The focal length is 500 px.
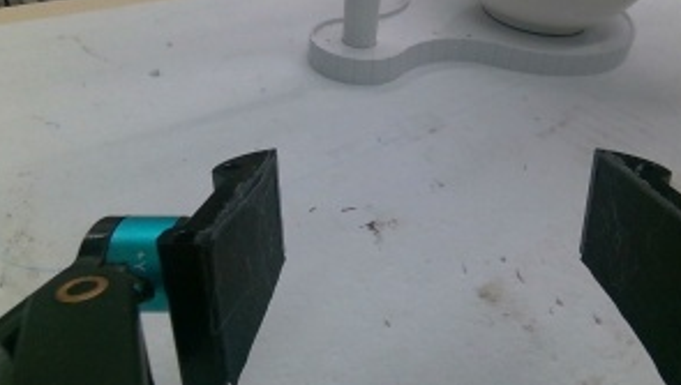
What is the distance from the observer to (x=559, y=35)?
315 mm

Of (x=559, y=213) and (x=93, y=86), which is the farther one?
(x=93, y=86)

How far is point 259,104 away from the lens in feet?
0.854

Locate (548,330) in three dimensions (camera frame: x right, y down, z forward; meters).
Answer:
(0.072, 0.048, 0.167)

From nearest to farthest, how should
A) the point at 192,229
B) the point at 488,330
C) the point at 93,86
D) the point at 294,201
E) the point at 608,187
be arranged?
the point at 192,229 → the point at 608,187 → the point at 488,330 → the point at 294,201 → the point at 93,86

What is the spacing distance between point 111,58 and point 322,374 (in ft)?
0.723

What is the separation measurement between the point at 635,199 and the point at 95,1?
1.172 ft

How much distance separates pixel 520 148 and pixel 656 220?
169 millimetres

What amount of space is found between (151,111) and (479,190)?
161mm

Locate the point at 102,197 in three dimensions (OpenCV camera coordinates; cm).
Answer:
(-9.3, 0.2, 20.7)

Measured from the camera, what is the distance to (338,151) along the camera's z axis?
23.6 centimetres

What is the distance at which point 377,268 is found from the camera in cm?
18.5

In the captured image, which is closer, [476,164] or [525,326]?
[525,326]

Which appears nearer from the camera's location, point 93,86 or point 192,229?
point 192,229

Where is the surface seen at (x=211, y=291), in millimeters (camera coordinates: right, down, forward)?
(-18, 14, 75)

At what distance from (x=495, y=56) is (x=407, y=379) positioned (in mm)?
221

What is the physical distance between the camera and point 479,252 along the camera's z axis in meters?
0.192

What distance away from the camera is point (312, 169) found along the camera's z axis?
225 millimetres

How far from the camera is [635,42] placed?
0.352 metres

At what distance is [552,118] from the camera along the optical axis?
26.6cm

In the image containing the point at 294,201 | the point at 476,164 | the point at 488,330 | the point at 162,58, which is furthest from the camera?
the point at 162,58

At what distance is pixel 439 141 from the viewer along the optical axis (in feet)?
0.803
